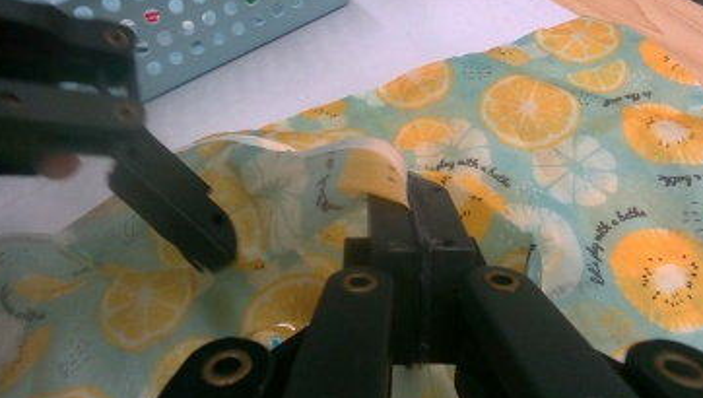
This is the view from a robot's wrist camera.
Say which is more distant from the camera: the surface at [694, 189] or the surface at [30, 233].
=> The surface at [30, 233].
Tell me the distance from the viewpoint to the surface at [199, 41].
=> 10.6 in.
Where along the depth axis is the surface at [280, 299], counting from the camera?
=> 7.6 in.
